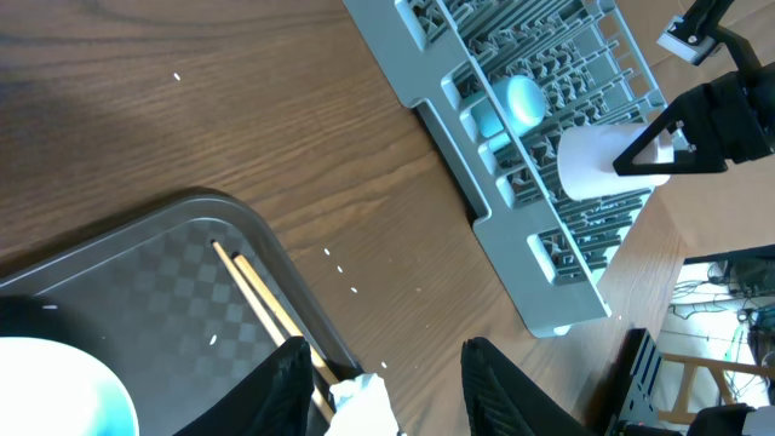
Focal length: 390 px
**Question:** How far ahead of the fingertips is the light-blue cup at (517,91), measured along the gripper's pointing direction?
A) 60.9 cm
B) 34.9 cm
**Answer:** B)

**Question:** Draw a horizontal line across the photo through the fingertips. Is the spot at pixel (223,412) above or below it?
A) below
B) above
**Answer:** A)

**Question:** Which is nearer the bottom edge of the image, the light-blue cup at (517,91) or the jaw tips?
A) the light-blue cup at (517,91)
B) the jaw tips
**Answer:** B)

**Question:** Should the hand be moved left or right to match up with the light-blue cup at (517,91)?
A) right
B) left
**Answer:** A)

